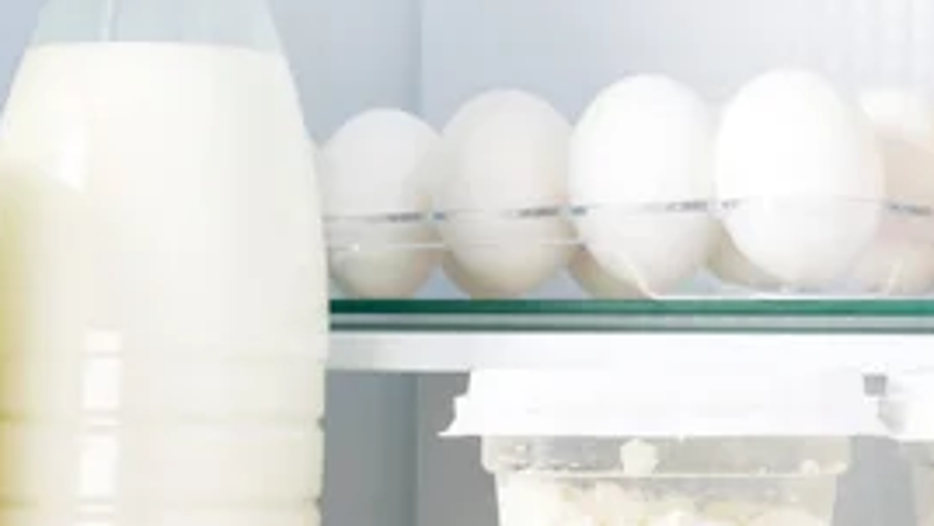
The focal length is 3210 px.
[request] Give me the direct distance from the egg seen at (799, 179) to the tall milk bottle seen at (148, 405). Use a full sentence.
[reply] Going straight from the egg seen at (799, 179) to the tall milk bottle seen at (148, 405) covers 18.1 cm.
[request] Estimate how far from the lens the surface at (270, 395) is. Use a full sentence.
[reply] The depth of the surface at (270, 395) is 80.7 cm.
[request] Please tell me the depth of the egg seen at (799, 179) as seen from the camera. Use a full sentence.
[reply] The depth at the egg seen at (799, 179) is 84.3 cm.
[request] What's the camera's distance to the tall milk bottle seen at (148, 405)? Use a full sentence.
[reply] Relative to the camera, the tall milk bottle seen at (148, 405) sits at a depth of 79.1 cm.
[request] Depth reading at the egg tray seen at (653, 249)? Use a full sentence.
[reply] Relative to the camera, the egg tray seen at (653, 249) sits at a depth of 87.0 cm.
